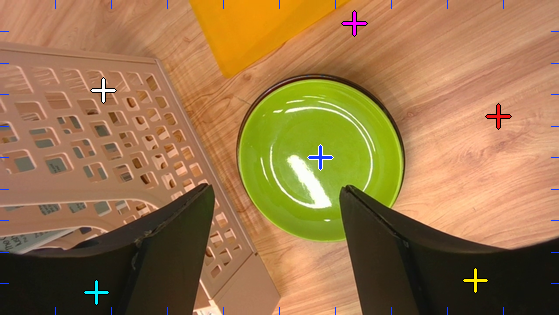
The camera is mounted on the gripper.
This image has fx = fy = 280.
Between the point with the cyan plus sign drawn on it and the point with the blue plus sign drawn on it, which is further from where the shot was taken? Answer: The point with the blue plus sign drawn on it
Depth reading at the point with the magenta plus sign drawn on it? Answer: About 0.241 metres
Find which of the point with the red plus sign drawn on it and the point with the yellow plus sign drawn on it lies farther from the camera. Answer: The point with the red plus sign drawn on it
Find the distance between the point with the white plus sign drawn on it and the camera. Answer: About 0.249 metres
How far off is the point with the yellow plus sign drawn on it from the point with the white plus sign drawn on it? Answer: About 0.286 metres
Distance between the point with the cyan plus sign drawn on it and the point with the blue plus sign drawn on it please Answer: About 0.227 metres
